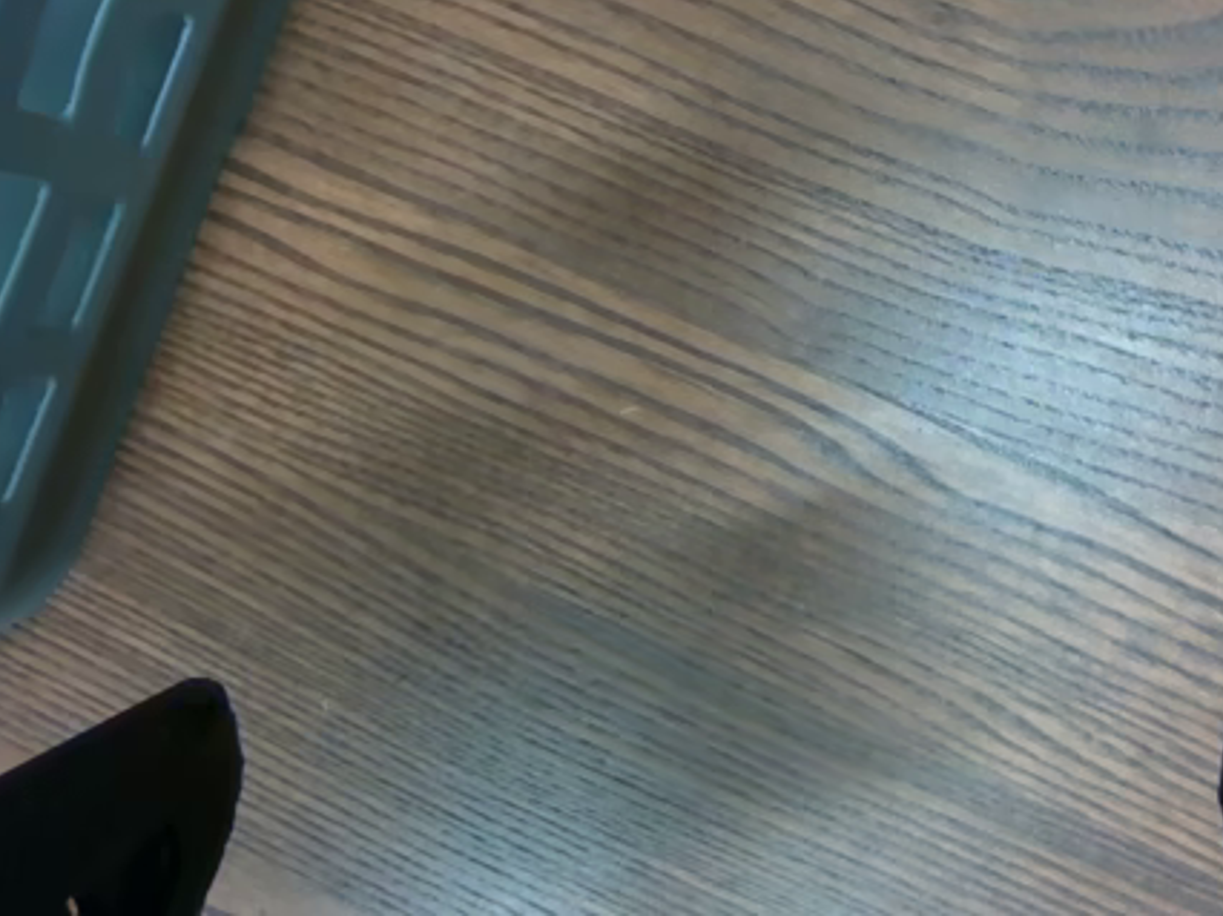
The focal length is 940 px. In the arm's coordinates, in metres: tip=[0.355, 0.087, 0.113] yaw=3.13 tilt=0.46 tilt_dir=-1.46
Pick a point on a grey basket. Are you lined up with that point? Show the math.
Grey basket: at (38, 15)
Going straight down, the gripper lands at: (742, 548)
Error right in the image ≈ -0.103 m
Error up in the image ≈ 0.090 m
Image right, in the arm's axes = (cos(yaw), sin(yaw)) = (cos(3.13), sin(3.13)) = (-1.000, 0.012)
Image up, in the arm's axes = (-sin(yaw), cos(yaw)) = (-0.012, -1.000)
Move = error right × image right + error up × image up = -0.103 × (-1.000, 0.012) + 0.090 × (-0.012, -1.000) = (0.102, -0.091) m
Goal = tip + move = (0.355, 0.087) + (0.102, -0.091) = (0.457, -0.004) m
Length of the move = √(0.102² + (-0.091)²) = 0.137 m
Lined up (within 0.02 m)? 0.137 ≥ 0.02, so no
